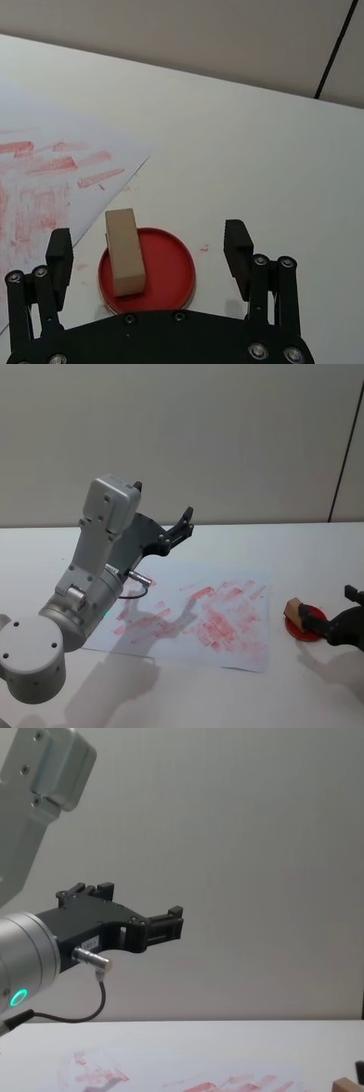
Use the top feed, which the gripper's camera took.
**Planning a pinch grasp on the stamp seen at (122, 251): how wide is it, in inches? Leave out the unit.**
0.7

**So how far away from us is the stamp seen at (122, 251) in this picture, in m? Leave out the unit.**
0.212

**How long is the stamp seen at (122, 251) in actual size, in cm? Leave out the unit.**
5.0

